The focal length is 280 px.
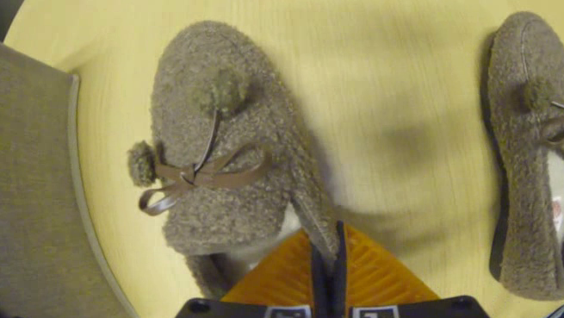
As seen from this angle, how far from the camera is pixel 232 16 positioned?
19.7 centimetres

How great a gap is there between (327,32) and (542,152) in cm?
17.3

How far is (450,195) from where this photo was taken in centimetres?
16.7

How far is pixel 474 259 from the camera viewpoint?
15.7cm

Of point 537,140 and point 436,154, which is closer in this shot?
point 537,140

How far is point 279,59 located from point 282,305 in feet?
0.566

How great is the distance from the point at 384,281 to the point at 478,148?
0.459 feet

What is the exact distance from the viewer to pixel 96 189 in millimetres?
199

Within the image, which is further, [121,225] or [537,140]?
[121,225]

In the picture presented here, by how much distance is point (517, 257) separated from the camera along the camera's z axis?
112mm

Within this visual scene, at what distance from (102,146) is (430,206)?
25.5cm

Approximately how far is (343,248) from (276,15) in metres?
0.190

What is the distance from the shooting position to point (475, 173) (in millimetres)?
166

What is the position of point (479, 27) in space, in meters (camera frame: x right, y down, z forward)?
(0.165, -0.127, 0.172)

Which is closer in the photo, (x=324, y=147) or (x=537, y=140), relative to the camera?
(x=537, y=140)

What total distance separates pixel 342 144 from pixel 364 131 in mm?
18

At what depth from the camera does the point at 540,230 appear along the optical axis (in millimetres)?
100

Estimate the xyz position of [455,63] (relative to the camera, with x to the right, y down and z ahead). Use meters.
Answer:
(0.131, -0.082, 0.174)

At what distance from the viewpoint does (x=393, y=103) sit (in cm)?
17.7

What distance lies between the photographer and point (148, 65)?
0.661ft

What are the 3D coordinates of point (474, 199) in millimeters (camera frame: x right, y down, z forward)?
(133, 37, 164)
